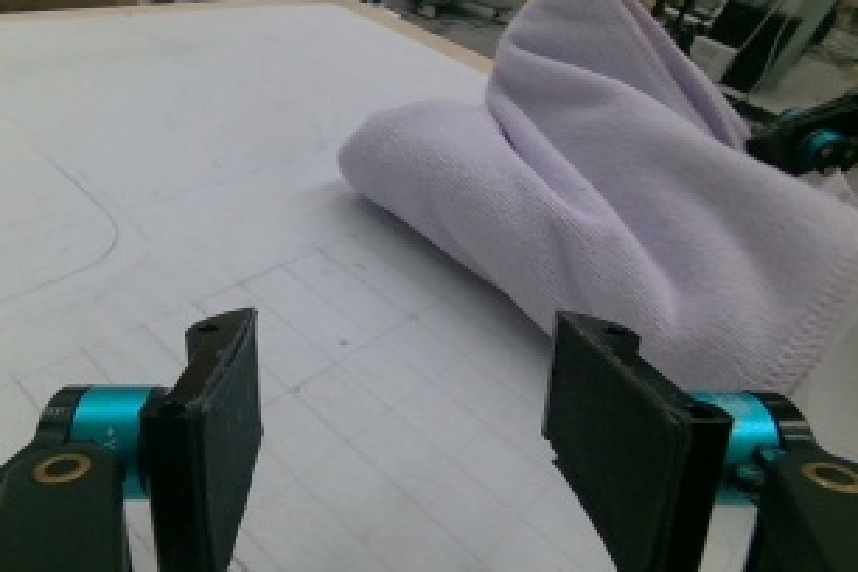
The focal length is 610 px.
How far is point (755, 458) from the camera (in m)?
0.07
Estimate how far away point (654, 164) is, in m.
0.21
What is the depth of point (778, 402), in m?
0.08
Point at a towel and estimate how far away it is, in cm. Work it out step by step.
Location: (649, 203)
Endpoints: (490, 89), (829, 342)
Apparent span = √((829 - 490)² + (342 - 89)²) = 423 px
Real span ≈ 15.2 cm
Distance from the camera = focal length · real span / apparent span = 610 · 15.2 / 423 = 21.9 cm
